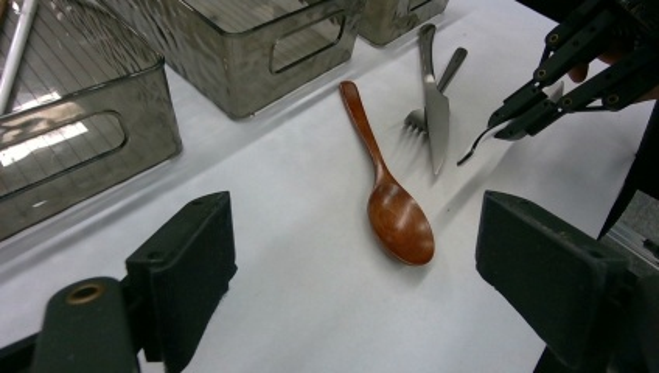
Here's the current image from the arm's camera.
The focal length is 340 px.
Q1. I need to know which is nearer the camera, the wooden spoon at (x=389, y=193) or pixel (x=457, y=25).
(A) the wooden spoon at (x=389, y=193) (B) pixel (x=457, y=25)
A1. (A) the wooden spoon at (x=389, y=193)

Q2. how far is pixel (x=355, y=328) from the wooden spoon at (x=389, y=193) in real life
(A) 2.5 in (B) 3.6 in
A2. (B) 3.6 in

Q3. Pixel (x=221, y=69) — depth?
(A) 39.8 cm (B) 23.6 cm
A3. (B) 23.6 cm

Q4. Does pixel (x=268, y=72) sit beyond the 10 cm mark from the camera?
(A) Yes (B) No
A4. (A) Yes

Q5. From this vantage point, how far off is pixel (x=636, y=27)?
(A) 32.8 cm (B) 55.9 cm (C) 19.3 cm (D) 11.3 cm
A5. (C) 19.3 cm

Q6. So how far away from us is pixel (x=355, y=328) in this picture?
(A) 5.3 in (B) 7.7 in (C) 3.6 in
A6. (B) 7.7 in

